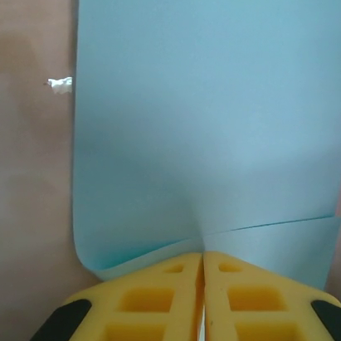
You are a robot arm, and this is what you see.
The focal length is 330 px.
Q: Need to align with the sheet located at (219, 95): what's my horizontal and vertical correction? (in centimeters)
A: 0.5cm right, 4.6cm up
Q: what is distance of the sheet located at (219, 95) to the camera
(in centimeters)
A: 8.6cm
